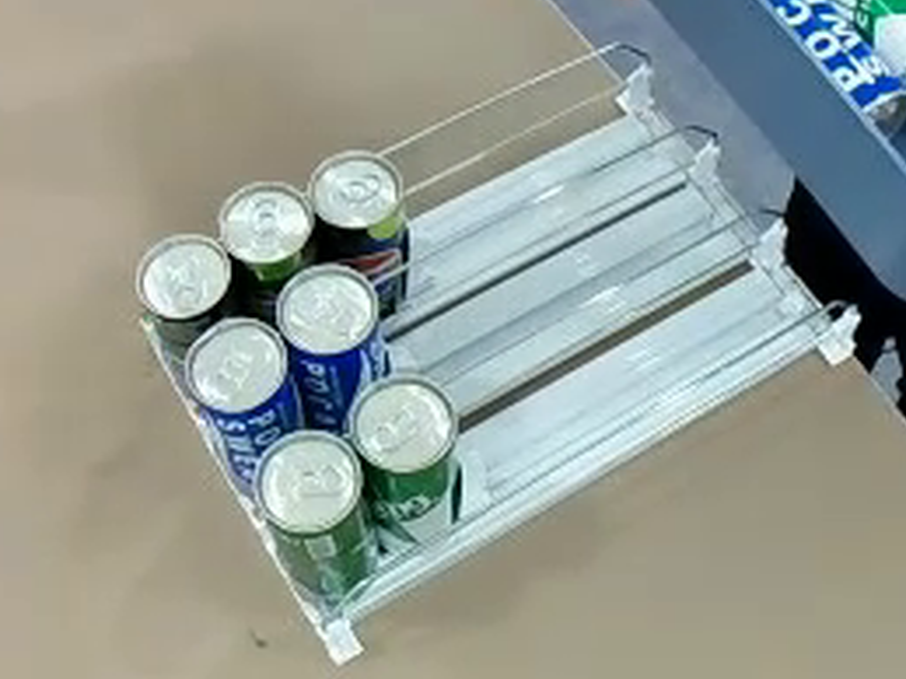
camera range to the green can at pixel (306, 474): 59.0 cm
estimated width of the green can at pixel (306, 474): 4.5 cm
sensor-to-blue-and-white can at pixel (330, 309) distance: 62.6 cm
